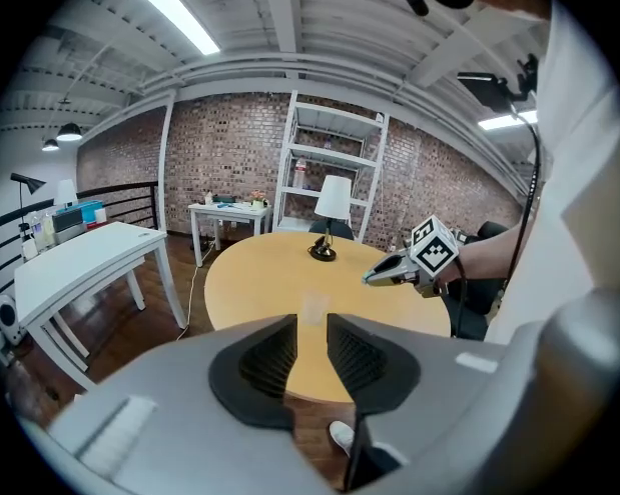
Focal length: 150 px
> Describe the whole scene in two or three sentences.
A gripper with dark ribbed jaws points toward a round yellowish wooden table with a lamp on it, while a person on the right holds another gripper with black-and-white markers. Behind the table are a white shelving unit and a brick wall. White tables with assorted items stand to the left and at the back.
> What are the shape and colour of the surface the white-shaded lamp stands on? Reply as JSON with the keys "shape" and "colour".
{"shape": "round", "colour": "yellowish tan"}
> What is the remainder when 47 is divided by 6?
The remainder is 5, because 6 times 7 is 42 and 47 minus 42 is 5.
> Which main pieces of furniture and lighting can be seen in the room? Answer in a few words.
Tables, shelving unit, lamps, ceiling lights
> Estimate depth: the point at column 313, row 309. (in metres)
~0.36 meters
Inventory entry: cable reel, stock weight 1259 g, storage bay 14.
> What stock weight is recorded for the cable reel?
The recorded stock weight of the cable reel is 1259 g.
